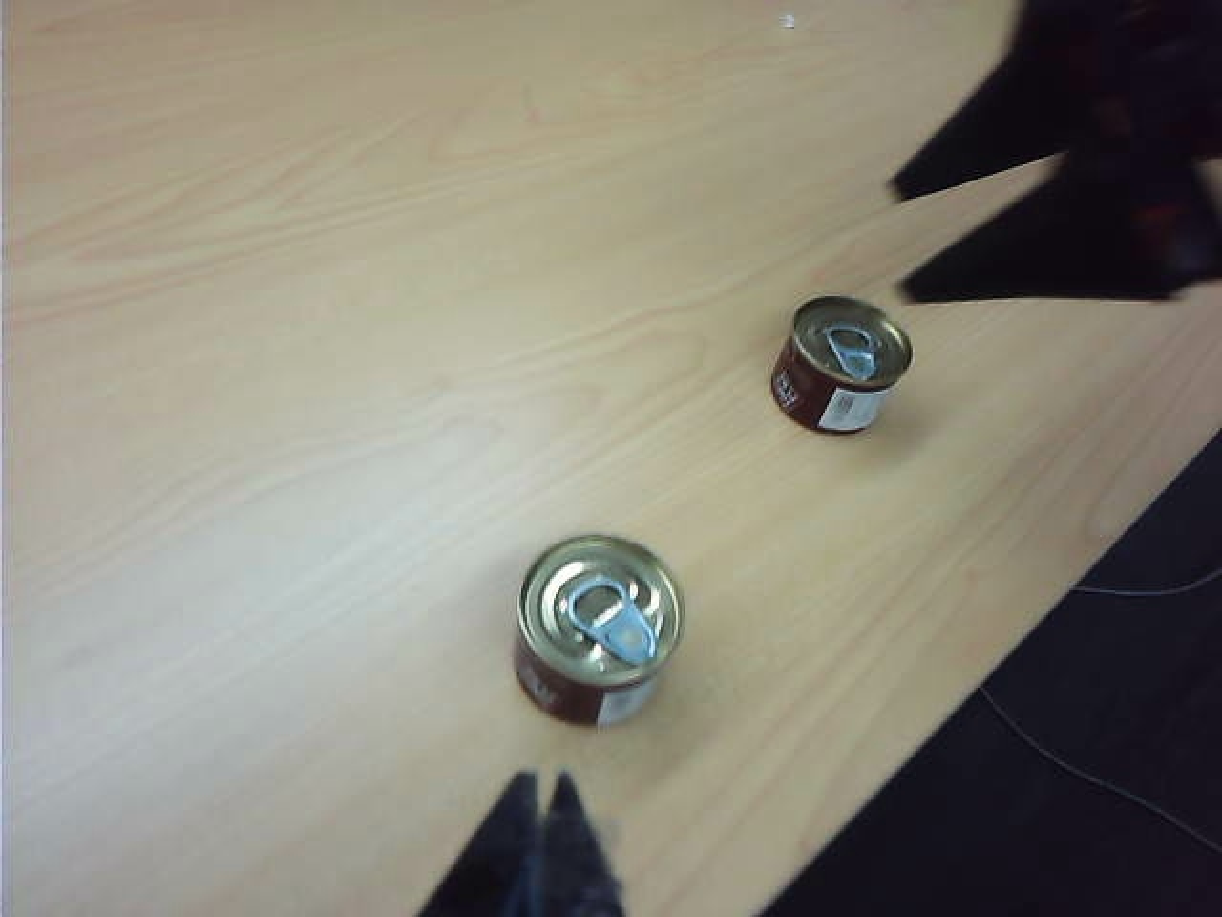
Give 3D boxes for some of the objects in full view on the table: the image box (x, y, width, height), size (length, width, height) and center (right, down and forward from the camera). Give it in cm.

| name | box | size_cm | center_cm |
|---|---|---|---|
| small tin can | [516, 535, 168, 191] | [5.5, 5.3, 3.6] | [-0.6, 6.2, 30.0] |

